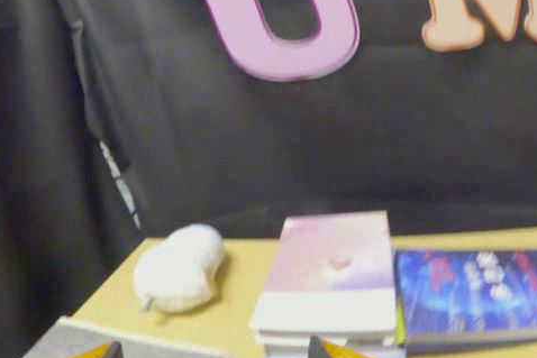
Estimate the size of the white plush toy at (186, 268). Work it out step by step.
True size ≈ 15.6 cm
Edge pixels: (134, 286), (222, 256)
Size in pixels = √((222 - 134)² + (286 - 256)²) = 93 px
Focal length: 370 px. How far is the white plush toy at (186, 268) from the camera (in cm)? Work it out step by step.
Depth = focal length × true size / size in pixels = 370 × 15.6 / 93 = 62.1 cm
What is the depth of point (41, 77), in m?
0.770
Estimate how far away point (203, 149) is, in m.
0.899
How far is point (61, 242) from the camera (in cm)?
84.0
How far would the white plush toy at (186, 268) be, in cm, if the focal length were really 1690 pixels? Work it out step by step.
Depth = focal length × true size / size in pixels = 1690 × 15.6 / 93 = 283.5 cm
